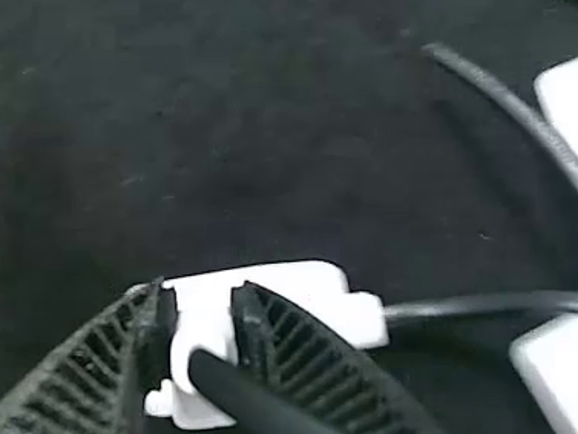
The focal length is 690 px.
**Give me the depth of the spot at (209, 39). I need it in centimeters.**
It's 19.0 centimeters away.

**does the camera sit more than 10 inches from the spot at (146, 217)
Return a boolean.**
false

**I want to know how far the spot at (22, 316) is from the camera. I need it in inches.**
Approximately 7.0 inches.

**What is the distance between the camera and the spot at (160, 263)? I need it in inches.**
7.0 inches from the camera.

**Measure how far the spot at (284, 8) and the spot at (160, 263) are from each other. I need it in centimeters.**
Roughly 7.7 centimeters in a straight line.

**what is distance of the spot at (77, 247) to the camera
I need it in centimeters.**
It's about 18.0 centimeters away.

